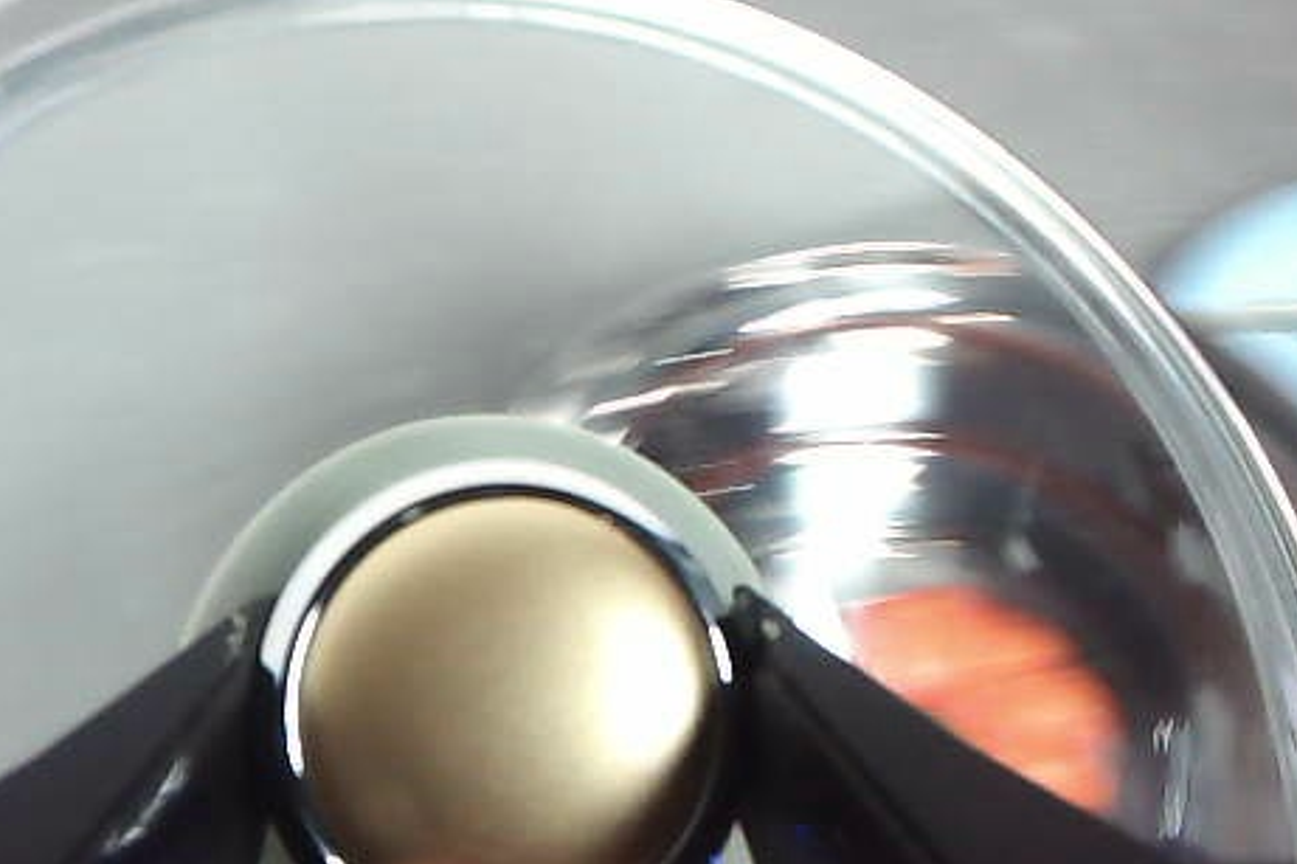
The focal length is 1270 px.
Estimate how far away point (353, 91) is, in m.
0.634
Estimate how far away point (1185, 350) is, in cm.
18.5
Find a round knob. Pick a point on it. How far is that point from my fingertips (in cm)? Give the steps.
Where the fingertips would meet: pixel (501, 633), depth ≈ 13.3 cm
Round knob: pixel (510, 685), depth ≈ 10.7 cm
Forward = object depth - fingertip depth = 10.7 - 13.3 = -2.6 cm
Right of the fingertips ≈ 0.1 cm
Down from the fingertips ≈ -0.1 cm
Straight-line distance = sqrt(forward^2 + right^2 + down^2) = sqrt((-2.6)^2 + 0.1^2 + (-0.1)^2) = 2.6 cm
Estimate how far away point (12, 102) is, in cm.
25.6
